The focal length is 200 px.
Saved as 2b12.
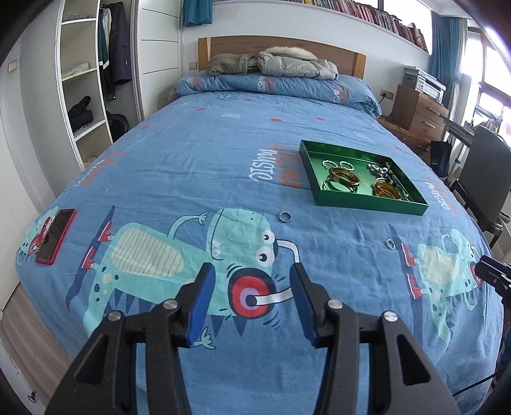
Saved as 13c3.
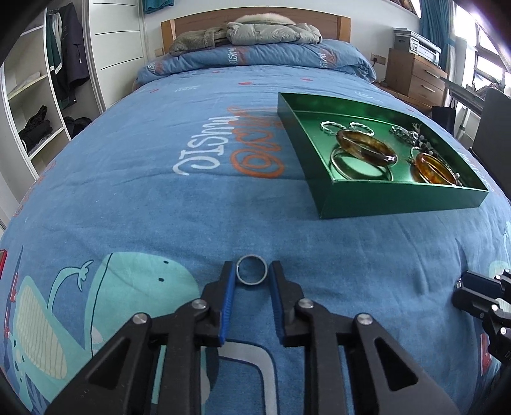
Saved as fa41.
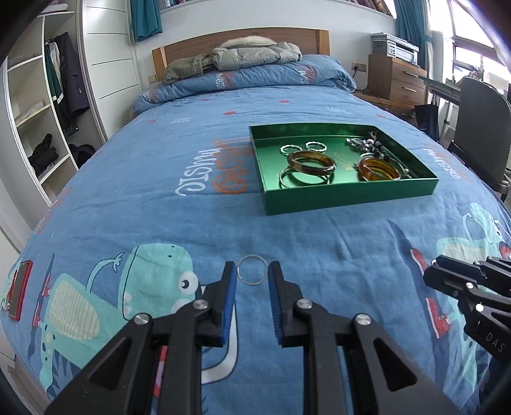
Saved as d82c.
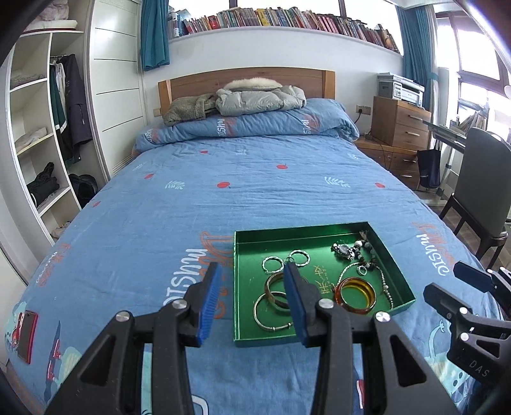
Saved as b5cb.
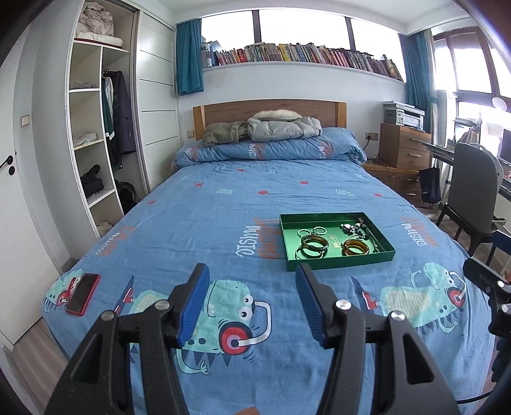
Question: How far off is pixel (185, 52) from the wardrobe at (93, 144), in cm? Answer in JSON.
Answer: {"answer_cm": 142.6}

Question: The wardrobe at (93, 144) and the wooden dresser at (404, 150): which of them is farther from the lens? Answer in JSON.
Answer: {"answer": "wooden dresser"}

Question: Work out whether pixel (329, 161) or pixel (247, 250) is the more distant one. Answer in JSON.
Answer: {"answer": "pixel (329, 161)"}

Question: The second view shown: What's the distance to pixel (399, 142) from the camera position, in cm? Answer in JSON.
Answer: {"answer_cm": 22.9}

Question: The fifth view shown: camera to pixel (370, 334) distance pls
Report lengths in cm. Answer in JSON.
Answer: {"answer_cm": 6.2}

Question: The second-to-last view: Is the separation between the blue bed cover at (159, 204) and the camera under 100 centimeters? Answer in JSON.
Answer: {"answer": true}

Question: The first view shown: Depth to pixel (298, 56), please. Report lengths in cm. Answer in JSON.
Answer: {"answer_cm": 108.9}

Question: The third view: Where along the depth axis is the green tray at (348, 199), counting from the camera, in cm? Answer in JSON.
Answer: {"answer_cm": 22.2}

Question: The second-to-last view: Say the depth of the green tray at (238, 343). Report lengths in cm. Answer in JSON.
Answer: {"answer_cm": 21.9}

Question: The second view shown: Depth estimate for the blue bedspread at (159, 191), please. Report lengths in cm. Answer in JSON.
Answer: {"answer_cm": 16.5}

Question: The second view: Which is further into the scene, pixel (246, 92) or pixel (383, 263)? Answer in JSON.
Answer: {"answer": "pixel (246, 92)"}

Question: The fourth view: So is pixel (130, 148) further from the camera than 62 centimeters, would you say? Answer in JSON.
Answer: {"answer": true}

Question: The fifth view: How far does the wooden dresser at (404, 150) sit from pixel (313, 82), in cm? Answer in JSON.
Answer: {"answer_cm": 113.2}

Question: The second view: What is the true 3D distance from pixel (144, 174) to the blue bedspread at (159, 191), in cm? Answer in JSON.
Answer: {"answer_cm": 4.2}

